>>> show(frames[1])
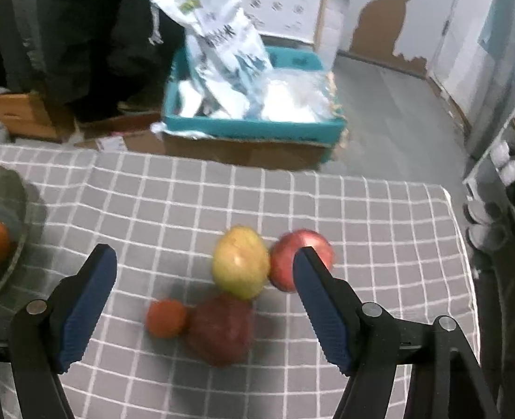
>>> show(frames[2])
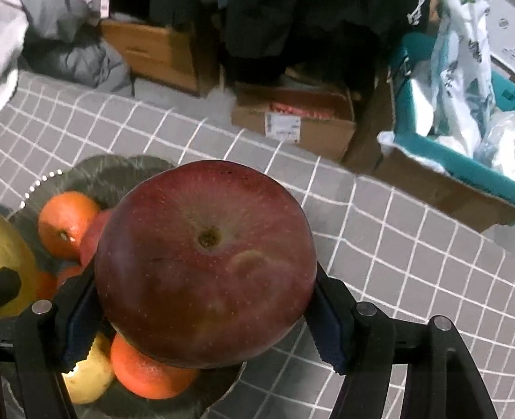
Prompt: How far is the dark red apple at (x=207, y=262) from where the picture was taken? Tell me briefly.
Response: The camera is 0.076 meters from the dark red apple at (x=207, y=262).

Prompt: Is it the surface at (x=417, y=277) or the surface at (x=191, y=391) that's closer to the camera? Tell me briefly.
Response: The surface at (x=191, y=391) sits closer.

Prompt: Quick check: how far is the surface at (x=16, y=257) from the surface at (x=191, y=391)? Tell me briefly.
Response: They're about 0.156 meters apart.

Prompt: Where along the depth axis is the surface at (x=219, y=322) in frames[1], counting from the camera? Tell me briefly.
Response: 0.250 meters from the camera.

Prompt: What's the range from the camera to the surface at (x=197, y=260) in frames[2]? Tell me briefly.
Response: Roughly 0.076 meters.

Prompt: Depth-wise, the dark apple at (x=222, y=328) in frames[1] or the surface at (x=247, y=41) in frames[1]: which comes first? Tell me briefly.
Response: The nearer one is the dark apple at (x=222, y=328) in frames[1].

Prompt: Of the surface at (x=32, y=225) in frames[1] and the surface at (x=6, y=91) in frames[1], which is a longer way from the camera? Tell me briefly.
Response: I think the surface at (x=6, y=91) in frames[1].

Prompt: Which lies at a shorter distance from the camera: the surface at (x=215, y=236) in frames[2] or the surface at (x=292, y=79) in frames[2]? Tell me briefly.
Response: The surface at (x=215, y=236) in frames[2] is closer to the camera.

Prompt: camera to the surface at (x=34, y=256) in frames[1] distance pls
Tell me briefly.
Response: That's 0.281 meters.

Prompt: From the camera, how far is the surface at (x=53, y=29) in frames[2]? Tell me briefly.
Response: 0.456 meters from the camera.

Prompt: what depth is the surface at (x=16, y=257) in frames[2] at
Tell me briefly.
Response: 0.121 meters from the camera.

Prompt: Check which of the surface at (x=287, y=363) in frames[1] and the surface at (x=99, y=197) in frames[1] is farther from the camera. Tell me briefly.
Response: The surface at (x=99, y=197) in frames[1], I'd say.

